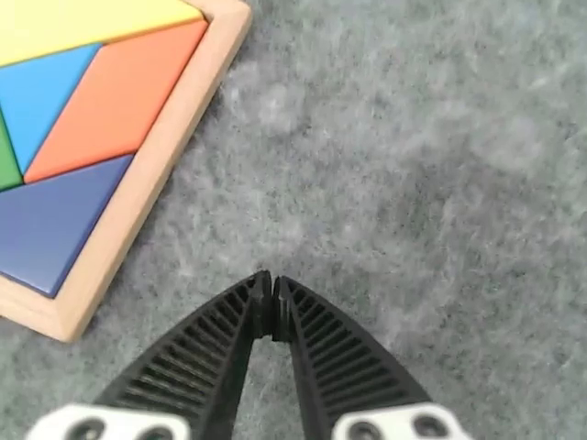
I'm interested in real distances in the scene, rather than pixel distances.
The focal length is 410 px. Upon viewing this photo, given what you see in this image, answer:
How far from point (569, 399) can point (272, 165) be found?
0.132 meters

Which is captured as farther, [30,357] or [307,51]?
[307,51]

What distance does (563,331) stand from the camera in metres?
0.147

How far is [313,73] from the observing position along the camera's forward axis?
0.145 metres

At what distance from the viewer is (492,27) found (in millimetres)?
157

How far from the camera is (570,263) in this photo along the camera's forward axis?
150 millimetres

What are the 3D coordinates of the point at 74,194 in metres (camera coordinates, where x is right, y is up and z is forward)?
(-0.072, 0.008, 0.132)

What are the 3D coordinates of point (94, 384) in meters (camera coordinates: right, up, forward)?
(-0.063, -0.050, 0.126)

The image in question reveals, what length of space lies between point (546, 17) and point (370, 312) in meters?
0.133

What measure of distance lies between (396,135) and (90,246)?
10.8cm

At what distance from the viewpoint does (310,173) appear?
0.460 feet

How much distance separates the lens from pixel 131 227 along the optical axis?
13.0 centimetres

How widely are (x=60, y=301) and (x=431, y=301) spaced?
0.119 m

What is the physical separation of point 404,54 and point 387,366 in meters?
0.112

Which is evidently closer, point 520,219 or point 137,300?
point 137,300

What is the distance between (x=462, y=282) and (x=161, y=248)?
0.336 feet

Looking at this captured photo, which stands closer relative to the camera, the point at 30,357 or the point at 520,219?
the point at 30,357

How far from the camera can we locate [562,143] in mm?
155

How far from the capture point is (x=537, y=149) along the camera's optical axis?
15.5 centimetres

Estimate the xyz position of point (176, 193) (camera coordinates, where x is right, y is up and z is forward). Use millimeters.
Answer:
(-40, 9, 133)

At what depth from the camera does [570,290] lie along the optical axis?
150 mm
